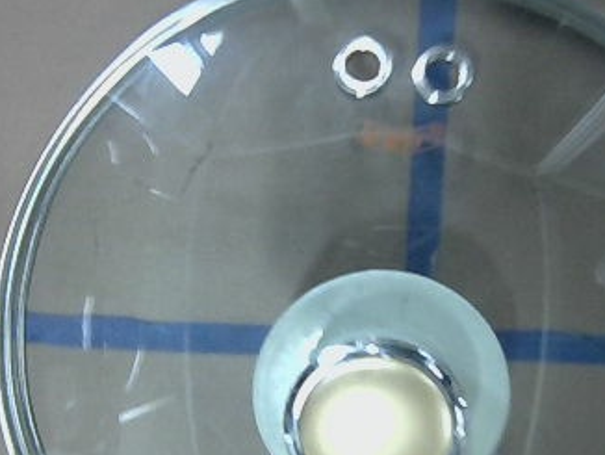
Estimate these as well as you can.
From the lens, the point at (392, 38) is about 25 cm away.
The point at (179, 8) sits 25 cm from the camera.
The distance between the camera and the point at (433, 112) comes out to 25 cm.
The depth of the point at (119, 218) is 26 cm.
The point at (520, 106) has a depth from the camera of 25 cm.
